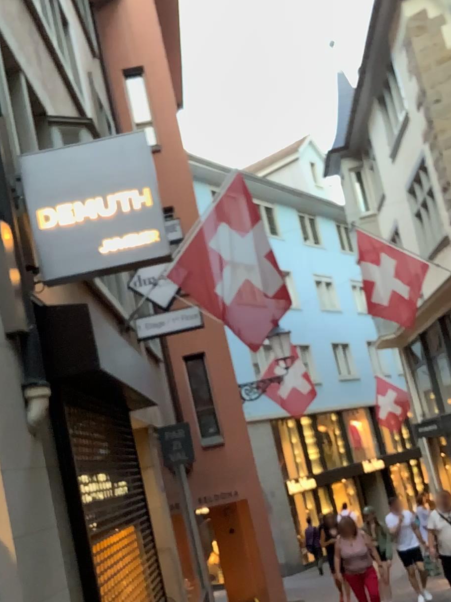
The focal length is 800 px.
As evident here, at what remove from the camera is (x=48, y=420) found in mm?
4289

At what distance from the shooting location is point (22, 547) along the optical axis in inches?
144

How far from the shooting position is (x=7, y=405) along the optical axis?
3961mm

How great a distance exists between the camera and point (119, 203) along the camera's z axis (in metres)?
4.90

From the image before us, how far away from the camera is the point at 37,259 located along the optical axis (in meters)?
4.78

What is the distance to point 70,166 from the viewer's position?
196 inches

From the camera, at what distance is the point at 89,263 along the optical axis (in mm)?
4875
